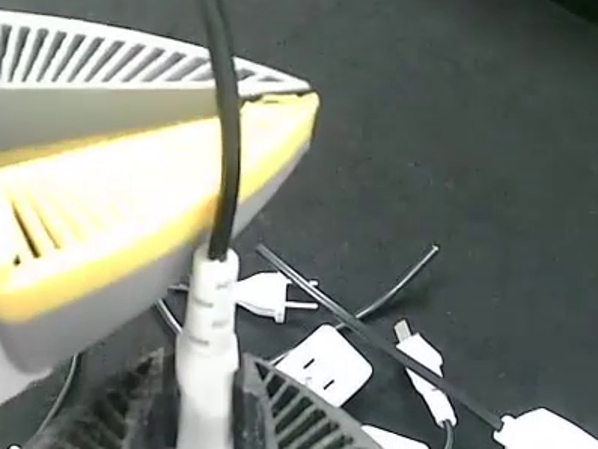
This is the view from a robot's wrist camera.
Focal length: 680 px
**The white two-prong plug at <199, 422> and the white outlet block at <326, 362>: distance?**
About 16.7 centimeters.

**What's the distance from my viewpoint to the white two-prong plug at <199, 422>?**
About 11.7 centimeters.

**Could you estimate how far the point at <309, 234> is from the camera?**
About 33.9 centimeters.

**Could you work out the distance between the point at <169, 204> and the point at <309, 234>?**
About 24.2 centimeters.

